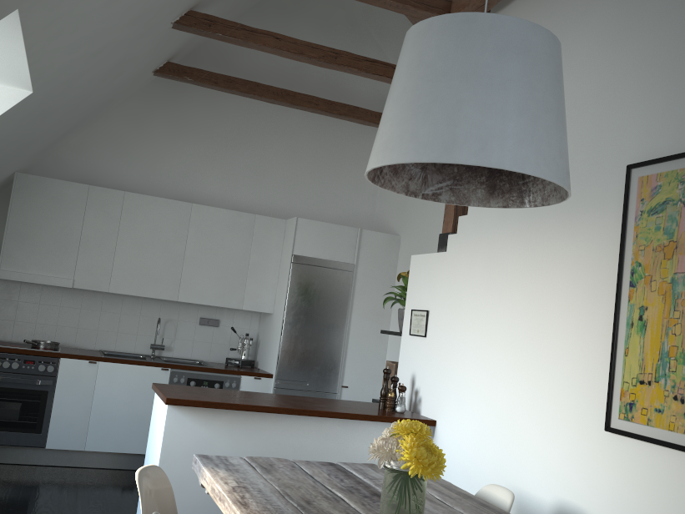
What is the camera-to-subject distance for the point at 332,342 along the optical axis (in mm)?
6872

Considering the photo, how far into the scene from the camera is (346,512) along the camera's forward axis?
262 centimetres

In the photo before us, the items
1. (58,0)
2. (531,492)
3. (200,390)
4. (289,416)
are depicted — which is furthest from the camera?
(200,390)

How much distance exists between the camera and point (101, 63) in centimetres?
509

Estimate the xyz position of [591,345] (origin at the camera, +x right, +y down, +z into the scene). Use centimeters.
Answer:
(115, 41, 340)

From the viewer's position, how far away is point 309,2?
7764 mm

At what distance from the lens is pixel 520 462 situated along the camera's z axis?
12.4ft

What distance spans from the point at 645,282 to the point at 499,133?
4.25 ft

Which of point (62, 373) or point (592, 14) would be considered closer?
point (592, 14)

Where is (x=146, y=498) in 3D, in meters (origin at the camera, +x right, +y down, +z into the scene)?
(-0.73, 0.90, 2.77)

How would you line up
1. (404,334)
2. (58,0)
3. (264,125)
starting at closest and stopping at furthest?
(58,0), (404,334), (264,125)

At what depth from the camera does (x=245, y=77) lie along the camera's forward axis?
24.6 ft

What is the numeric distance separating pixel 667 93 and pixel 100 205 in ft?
16.0

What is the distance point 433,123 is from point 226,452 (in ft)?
8.81

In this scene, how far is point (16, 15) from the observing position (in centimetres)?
323

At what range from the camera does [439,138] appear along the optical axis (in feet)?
7.30

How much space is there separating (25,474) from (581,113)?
15.7 ft

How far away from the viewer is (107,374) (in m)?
6.21

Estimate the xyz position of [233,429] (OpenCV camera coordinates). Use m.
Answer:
(-0.63, 0.99, 4.27)

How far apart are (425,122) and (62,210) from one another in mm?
4929

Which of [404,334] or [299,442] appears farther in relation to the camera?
[404,334]

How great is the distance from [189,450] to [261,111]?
422 cm

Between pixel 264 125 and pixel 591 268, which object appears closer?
pixel 591 268
